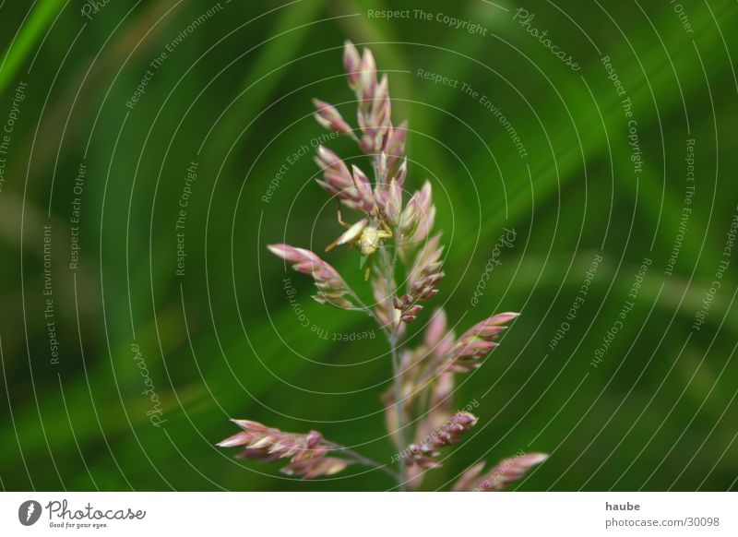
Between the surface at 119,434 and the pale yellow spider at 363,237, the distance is 5 cm.
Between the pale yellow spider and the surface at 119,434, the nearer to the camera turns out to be the pale yellow spider.
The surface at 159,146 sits 16 cm from the camera.
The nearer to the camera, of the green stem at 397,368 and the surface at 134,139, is the green stem at 397,368.
